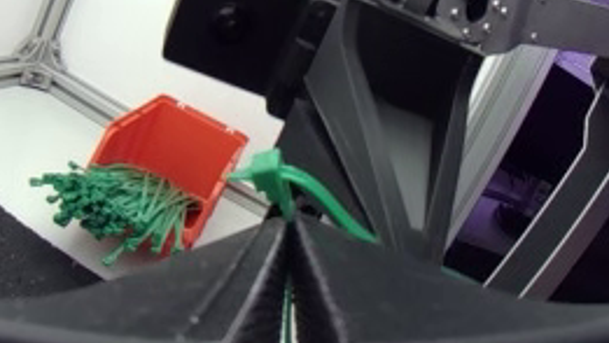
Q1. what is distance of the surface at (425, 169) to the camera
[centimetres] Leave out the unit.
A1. 14.2

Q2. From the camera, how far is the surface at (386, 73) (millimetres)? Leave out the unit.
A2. 158

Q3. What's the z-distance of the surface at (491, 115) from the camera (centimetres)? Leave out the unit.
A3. 74.0

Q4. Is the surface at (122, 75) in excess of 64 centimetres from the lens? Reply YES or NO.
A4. YES.

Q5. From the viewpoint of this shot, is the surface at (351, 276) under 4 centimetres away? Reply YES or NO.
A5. NO.

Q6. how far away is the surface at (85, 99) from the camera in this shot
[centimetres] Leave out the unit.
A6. 83.4

